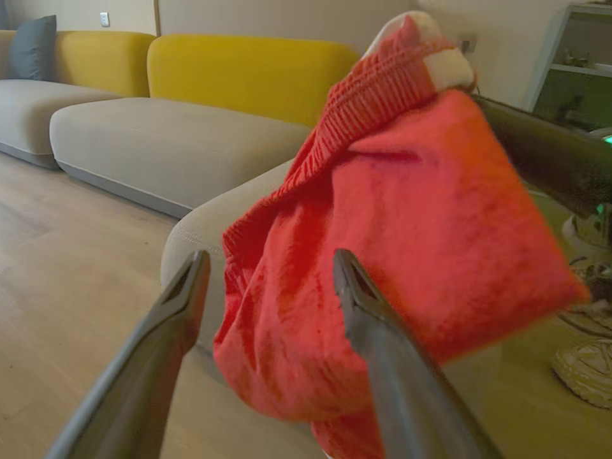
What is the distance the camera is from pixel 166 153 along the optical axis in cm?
99.9

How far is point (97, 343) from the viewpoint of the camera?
2.272 feet

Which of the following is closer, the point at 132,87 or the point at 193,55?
the point at 193,55

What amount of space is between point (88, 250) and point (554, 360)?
1331 millimetres

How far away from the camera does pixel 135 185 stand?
1130mm

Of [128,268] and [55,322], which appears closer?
[55,322]

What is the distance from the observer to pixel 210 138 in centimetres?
98.1

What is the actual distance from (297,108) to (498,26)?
0.879 metres

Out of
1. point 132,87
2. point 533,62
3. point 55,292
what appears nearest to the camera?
point 55,292

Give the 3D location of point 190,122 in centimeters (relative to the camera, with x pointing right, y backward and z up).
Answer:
(-42.9, -110.8, 39.5)

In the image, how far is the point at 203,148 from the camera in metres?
0.947

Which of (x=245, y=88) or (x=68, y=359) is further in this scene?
(x=245, y=88)

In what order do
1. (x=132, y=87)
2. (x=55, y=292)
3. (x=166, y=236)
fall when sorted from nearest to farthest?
1. (x=55, y=292)
2. (x=166, y=236)
3. (x=132, y=87)

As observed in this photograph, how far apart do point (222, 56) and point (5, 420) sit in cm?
142.8

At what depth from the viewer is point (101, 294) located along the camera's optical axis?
0.820 meters

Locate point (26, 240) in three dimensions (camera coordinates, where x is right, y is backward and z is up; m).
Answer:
(-0.949, -0.969, -0.037)

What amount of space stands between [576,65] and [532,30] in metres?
0.217

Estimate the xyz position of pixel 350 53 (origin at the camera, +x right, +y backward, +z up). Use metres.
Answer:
(0.171, -1.209, 0.689)

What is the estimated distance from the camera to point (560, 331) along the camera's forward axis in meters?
0.896

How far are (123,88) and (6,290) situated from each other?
1.306 meters

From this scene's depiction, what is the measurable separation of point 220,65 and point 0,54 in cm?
167.2

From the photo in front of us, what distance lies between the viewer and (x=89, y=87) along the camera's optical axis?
5.716ft

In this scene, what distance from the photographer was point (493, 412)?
676 millimetres
